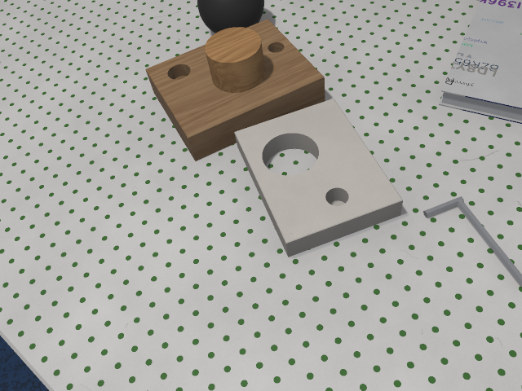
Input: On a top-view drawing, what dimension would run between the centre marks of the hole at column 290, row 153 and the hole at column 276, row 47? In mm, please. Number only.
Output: 104
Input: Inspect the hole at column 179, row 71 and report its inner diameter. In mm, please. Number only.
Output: 18
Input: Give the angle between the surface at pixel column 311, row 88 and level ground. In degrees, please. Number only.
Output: 90
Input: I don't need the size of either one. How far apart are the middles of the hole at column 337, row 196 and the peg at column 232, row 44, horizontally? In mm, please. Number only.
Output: 131
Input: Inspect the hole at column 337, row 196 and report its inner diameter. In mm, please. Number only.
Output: 14
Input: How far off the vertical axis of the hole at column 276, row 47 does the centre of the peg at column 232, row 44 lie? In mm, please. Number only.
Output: 40
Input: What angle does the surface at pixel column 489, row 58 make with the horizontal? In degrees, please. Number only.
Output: 0
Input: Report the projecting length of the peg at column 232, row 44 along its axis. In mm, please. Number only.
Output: 27
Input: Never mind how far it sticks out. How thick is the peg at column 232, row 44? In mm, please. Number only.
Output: 41
